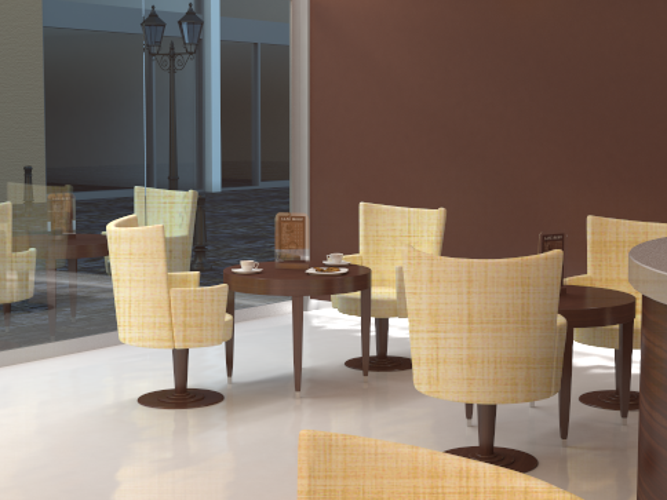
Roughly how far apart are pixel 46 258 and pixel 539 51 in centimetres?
360

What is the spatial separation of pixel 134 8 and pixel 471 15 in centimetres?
238

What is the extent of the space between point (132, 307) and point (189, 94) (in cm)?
273

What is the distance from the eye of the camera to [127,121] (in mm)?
8463

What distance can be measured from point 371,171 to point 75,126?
7.92ft

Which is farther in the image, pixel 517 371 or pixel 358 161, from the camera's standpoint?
pixel 358 161

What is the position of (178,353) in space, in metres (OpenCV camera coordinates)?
(-0.86, 0.57, 6.84)

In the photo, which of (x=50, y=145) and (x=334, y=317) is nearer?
(x=50, y=145)

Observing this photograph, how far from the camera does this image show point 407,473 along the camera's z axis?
2.18 metres

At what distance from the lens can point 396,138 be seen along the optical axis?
30.5ft

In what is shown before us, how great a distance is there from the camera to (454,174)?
8970 mm

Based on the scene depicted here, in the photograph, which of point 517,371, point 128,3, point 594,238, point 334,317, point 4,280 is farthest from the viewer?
point 334,317

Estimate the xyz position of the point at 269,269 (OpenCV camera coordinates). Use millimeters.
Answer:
(-377, 113, 7270)

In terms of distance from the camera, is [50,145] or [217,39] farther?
[217,39]

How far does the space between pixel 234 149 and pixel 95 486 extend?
439cm

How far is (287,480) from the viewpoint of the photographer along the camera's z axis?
5372 millimetres

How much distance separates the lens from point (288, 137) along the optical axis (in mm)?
9764

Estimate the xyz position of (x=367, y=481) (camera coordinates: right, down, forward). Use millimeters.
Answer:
(61, 415, 2200)

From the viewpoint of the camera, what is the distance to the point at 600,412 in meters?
6.54

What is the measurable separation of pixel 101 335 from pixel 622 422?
3.76 meters

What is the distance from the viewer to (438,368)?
210 inches

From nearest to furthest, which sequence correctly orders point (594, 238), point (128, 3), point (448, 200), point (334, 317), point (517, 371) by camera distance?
1. point (517, 371)
2. point (594, 238)
3. point (128, 3)
4. point (448, 200)
5. point (334, 317)

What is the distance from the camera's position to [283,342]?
8.62 metres
